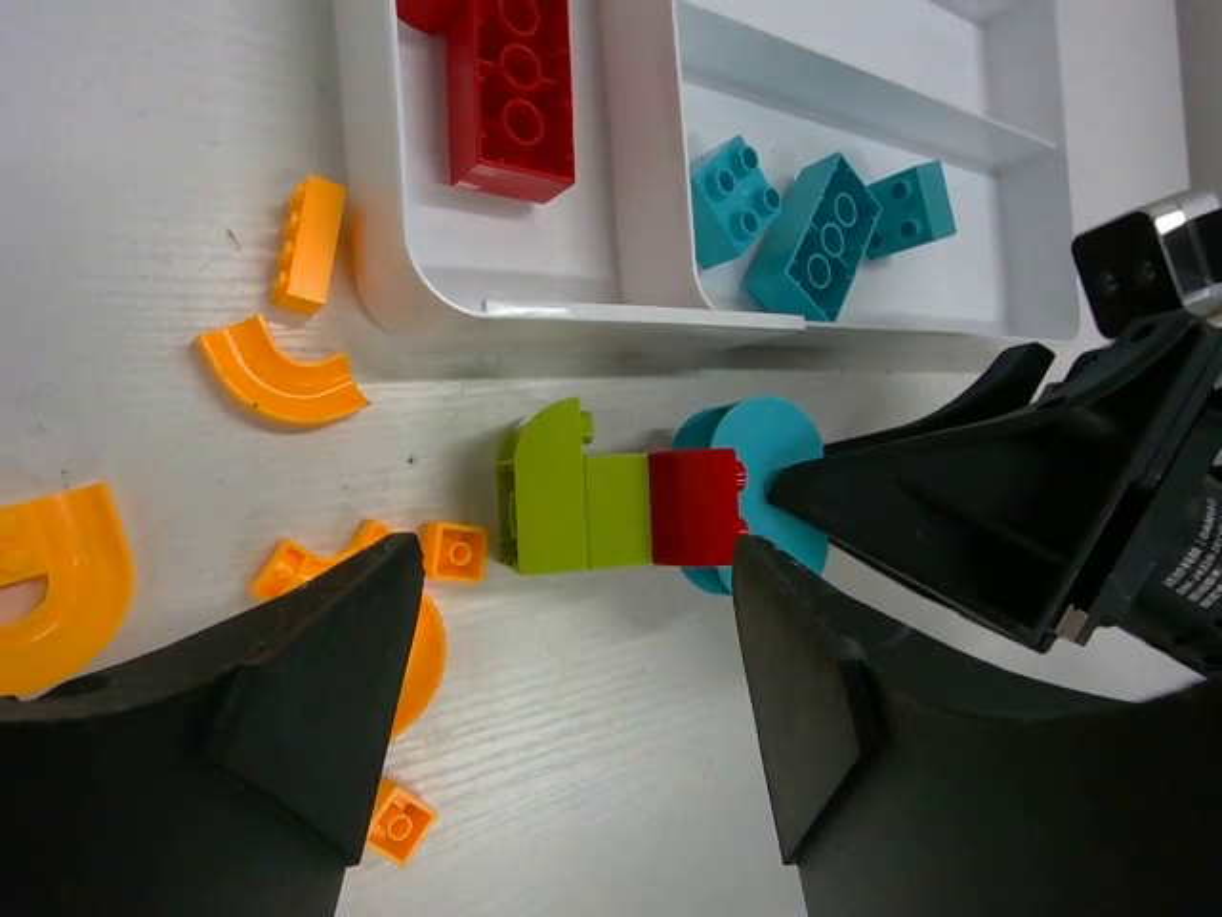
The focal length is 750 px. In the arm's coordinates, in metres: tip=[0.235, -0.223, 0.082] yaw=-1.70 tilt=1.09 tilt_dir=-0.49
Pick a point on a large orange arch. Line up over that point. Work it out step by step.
Large orange arch: pixel (58, 574)
Spot straight below the gripper: (450, 548)
Error right in the image ≈ -0.089 m
Error up in the image ≈ -0.005 m
Image right, in the arm's axes = (cos(yaw), sin(yaw)) = (cos(-1.70), sin(-1.70)) = (-0.129, -0.992)
Image up, in the arm's axes = (-sin(yaw), cos(yaw)) = (0.992, -0.129)
Move = error right × image right + error up × image up = -0.089 × (-0.129, -0.992) + (-0.005) × (0.992, -0.129) = (0.007, 0.089) m
Goal = tip + move = (0.235, -0.223) + (0.007, 0.089) = (0.242, -0.134) m
Distance to move = √(0.007² + 0.089²) = 0.089 m
Already lined up (within 0.02 m)? 0.089 ≥ 0.02, so no
